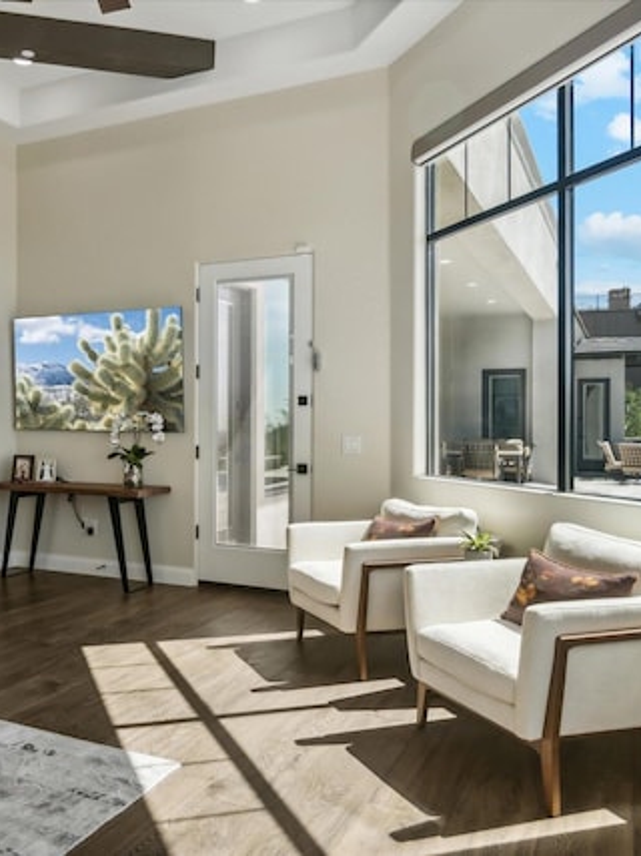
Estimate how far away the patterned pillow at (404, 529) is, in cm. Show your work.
Endpoints: (367, 528), (435, 527)
Physical span ~ 35.0 cm
Apparent span = sqrt((435 - 367)**2 + (528 - 527)**2) = 68 px
Focal length ~ 760 px
Depth = focal length * physical span / apparent span = 760 * 35.0 / 68 = 391.2 cm
